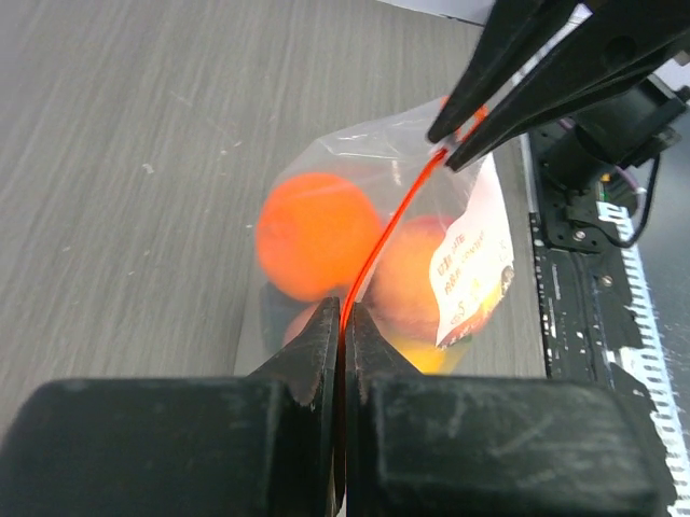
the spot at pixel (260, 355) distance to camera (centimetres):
34.8
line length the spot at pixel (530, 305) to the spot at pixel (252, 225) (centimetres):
28.2
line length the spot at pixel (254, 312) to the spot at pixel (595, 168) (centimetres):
37.2
